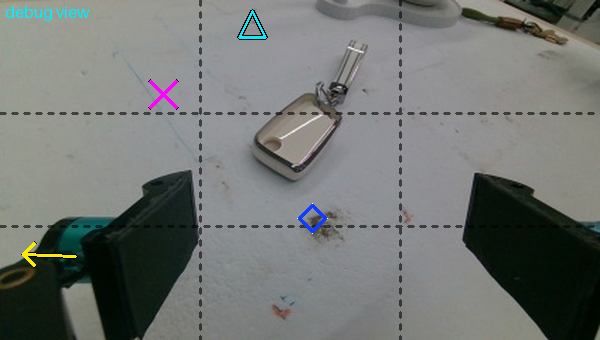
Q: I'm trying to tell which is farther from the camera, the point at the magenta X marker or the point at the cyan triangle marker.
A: The point at the cyan triangle marker.
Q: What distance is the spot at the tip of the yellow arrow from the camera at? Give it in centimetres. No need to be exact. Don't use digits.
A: Fourteen centimetres.
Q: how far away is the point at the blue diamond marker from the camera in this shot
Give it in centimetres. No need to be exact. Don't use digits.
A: Eighteen centimetres.
